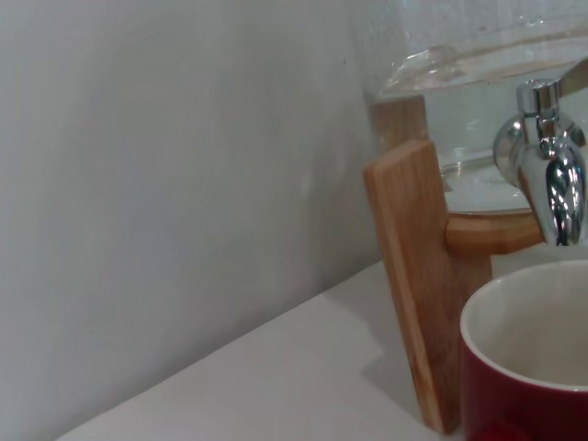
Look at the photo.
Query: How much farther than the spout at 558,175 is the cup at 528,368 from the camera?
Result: By about 3.9 cm.
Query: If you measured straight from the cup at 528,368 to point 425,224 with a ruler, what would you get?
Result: Somewhere around 7.2 cm.
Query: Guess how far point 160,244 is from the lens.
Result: That's 37.3 cm.
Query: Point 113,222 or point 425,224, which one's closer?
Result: Point 425,224 is nearer the lens.
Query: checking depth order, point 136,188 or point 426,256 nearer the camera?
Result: It's point 426,256.
